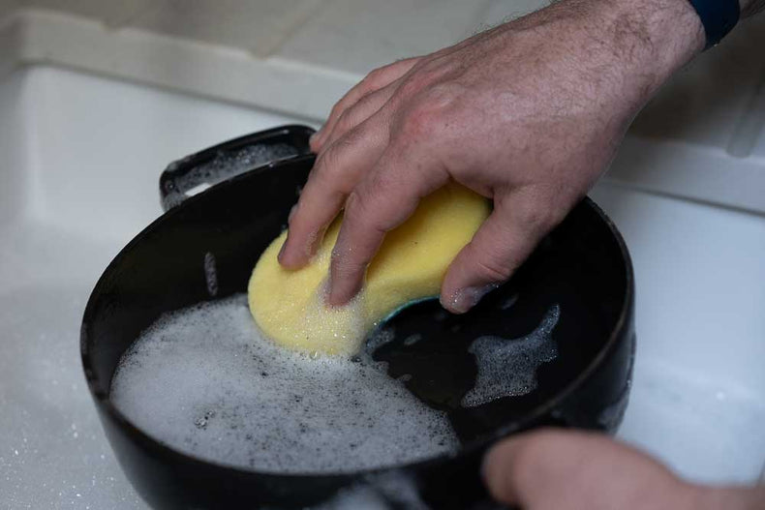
The longest visible dimension of the pan interior is 0.221 meters.
The pan interior seen at (x=412, y=335) and the yellow sponge seen at (x=383, y=285) sit about 0.045 meters from each other.
Along the camera's viewing axis, the pan interior is 0.661 meters out.
